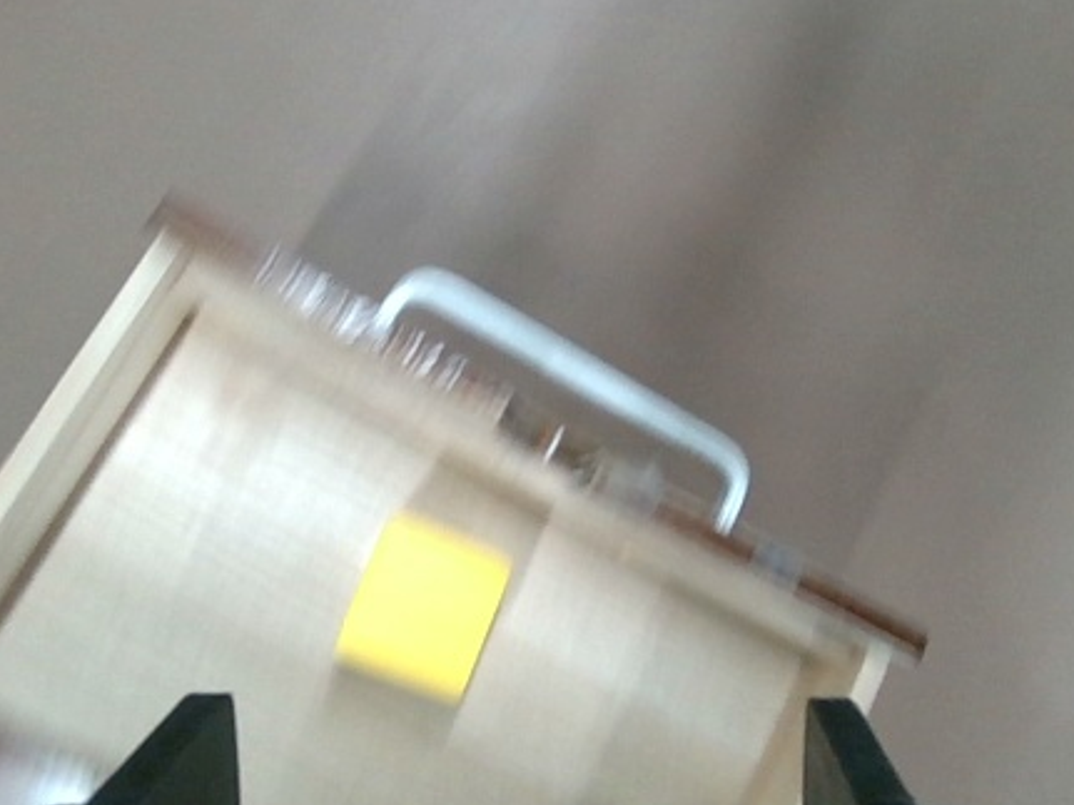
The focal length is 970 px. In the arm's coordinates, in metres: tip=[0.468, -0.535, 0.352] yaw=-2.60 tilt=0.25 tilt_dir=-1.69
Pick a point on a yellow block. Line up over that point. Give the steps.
Yellow block: at (422, 609)
Going straight down, the gripper lands at: (472, 607)
Error right in the image ≈ -0.019 m
Error up in the image ≈ 0.000 m
Image right, in the arm's axes = (cos(yaw), sin(yaw)) = (cos(-2.60), sin(-2.60)) = (-0.857, -0.516)
Image up, in the arm's axes = (-sin(yaw), cos(yaw)) = (0.516, -0.857)
Move = error right · image right + error up · image up = -0.019 · (-0.857, -0.516) + 0.000 · (0.516, -0.857) = (0.016, 0.010) m
Target = tip + move = (0.468, -0.535) + (0.016, 0.010) = (0.484, -0.525) m
Length of the move = √(0.016² + 0.010²) = 0.019 m
Lined up before moving (within 0.02 m)? 0.019 < 0.02, so yes
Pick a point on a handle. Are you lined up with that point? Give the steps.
Handle: at (574, 375)
Going straight down, the gripper lands at: (472, 607)
Error right in the image ≈ 0.062 m
Error up in the image ≈ 0.106 m
Image right, in the arm's axes = (cos(yaw), sin(yaw)) = (cos(-2.60), sin(-2.60)) = (-0.857, -0.516)
Image up, in the arm's axes = (-sin(yaw), cos(yaw)) = (0.516, -0.857)
Move = error right · image right + error up · image up = 0.062 · (-0.857, -0.516) + 0.106 · (0.516, -0.857) = (0.002, -0.123) m
Target = tip + move = (0.468, -0.535) + (0.002, -0.123) = (0.470, -0.658) m
Length of the move = √(0.002² + (-0.123)²) = 0.123 m
Lined up (within 0.02 m)? 0.123 ≥ 0.02, so no
